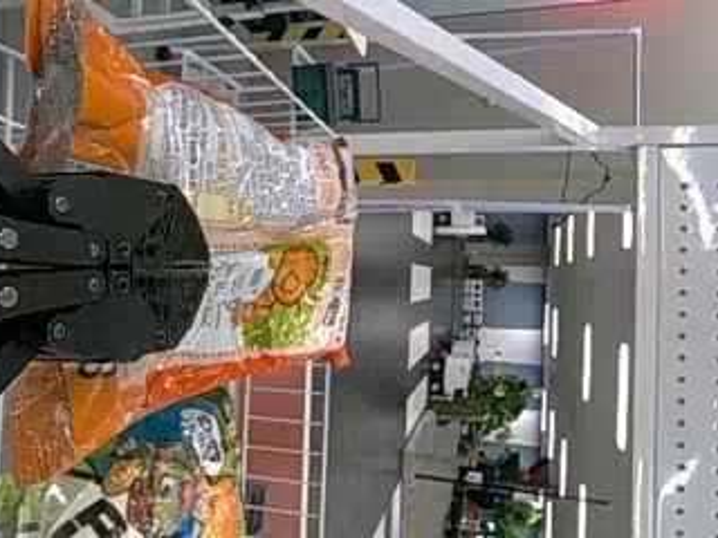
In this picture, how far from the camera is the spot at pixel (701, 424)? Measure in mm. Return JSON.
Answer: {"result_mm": 348}
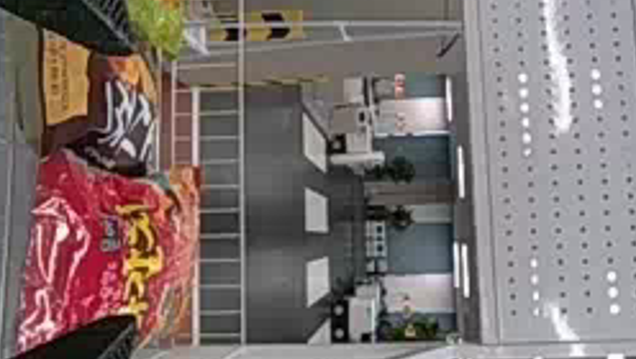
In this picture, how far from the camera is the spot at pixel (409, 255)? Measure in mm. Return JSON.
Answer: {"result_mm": 10281}
